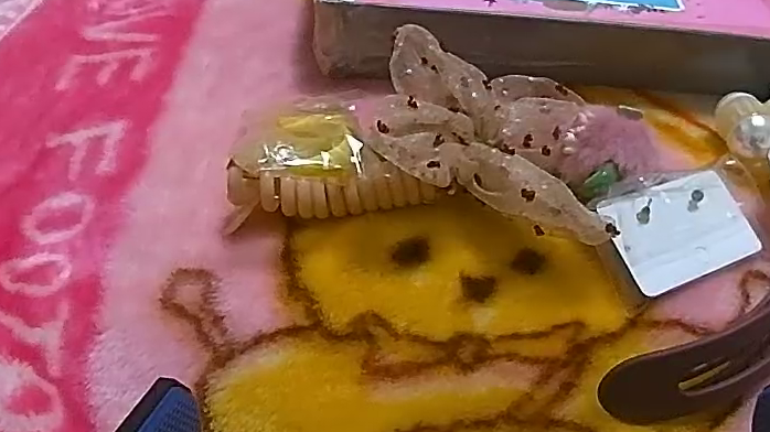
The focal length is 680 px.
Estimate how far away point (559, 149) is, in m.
0.253
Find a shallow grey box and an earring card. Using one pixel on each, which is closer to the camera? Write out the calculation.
Shallow grey box: at (364, 31), depth ≈ 28.7 cm
Earring card: at (678, 229), depth ≈ 24.5 cm
Compare the depths: 24.5 < 28.7
Closer: earring card
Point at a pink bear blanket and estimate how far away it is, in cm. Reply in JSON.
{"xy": [33, 207], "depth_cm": 24.0}
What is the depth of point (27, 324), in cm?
20.4
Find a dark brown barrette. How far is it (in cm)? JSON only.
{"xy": [728, 345], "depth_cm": 20.7}
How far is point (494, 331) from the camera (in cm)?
22.4
